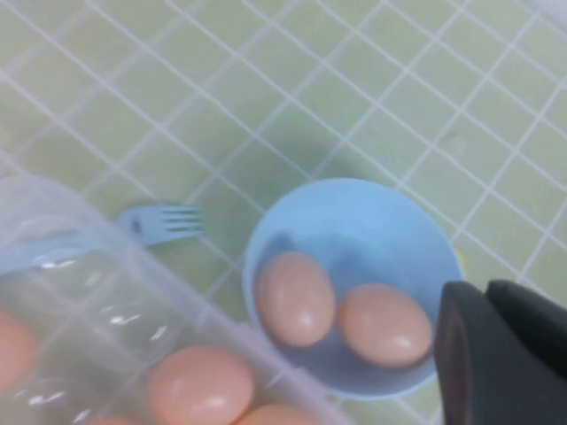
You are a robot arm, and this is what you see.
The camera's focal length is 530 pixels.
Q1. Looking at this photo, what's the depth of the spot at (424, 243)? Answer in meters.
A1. 0.32 meters

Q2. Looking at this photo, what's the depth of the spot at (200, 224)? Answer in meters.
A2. 0.34 meters

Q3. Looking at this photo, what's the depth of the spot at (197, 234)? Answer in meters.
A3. 0.34 meters

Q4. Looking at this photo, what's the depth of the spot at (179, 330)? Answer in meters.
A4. 0.30 meters

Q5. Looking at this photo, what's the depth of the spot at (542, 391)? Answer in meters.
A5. 0.07 meters

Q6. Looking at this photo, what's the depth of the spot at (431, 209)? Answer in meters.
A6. 0.38 meters

